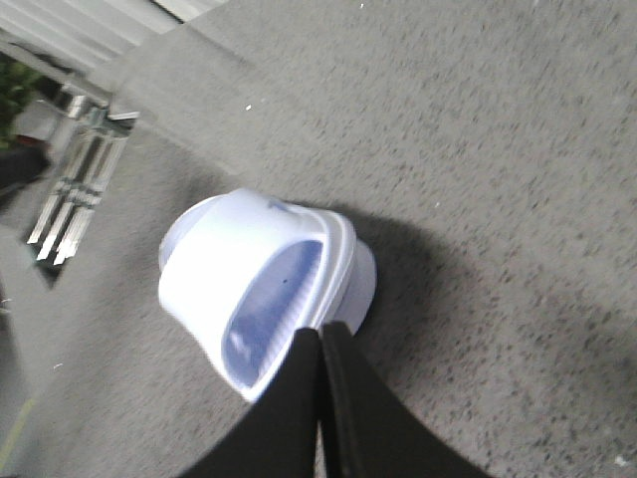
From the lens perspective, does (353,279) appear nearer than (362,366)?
No

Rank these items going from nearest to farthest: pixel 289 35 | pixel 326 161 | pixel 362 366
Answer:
pixel 362 366 → pixel 326 161 → pixel 289 35

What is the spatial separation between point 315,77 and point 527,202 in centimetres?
26.6

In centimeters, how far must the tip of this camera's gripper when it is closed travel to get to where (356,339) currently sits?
17.6

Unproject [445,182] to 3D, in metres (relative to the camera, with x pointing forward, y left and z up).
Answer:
(0.286, -0.072, 0.027)

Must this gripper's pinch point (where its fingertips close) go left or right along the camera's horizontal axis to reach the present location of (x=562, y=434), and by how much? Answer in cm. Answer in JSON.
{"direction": "right", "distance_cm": 9.3}

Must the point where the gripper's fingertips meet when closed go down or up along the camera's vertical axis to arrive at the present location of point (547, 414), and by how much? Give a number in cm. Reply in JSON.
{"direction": "down", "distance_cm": 4.3}

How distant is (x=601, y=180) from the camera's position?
22.0 centimetres

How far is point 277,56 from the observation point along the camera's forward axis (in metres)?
0.530

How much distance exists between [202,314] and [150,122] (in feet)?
2.058

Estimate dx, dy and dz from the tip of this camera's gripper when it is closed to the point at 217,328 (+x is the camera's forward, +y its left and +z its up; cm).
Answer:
(11.8, 5.1, -1.6)

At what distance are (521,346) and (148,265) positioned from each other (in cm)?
45.3

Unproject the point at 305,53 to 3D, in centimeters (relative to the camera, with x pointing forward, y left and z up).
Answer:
(48.5, 1.7, 17.4)

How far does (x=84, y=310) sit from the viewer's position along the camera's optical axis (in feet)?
2.202

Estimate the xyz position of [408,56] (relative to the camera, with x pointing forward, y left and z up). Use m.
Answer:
(0.358, -0.063, 0.126)

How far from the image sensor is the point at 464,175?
0.911ft

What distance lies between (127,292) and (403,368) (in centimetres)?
42.2

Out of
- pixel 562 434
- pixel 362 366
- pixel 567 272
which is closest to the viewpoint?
pixel 362 366

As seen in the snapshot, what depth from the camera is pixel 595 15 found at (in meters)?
0.254

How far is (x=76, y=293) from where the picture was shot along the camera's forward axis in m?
0.727

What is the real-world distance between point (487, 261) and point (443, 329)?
0.041 meters

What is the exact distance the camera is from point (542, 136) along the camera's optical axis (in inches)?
9.84

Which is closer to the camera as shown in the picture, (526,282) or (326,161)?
(526,282)

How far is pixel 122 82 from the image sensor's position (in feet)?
3.551

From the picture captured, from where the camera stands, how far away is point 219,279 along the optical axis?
0.807ft

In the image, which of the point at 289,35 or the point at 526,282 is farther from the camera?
the point at 289,35
